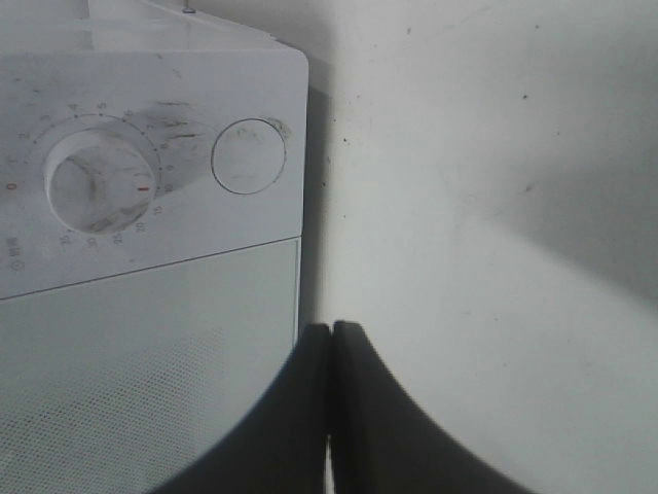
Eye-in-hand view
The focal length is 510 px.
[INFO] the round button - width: 1.4 inches
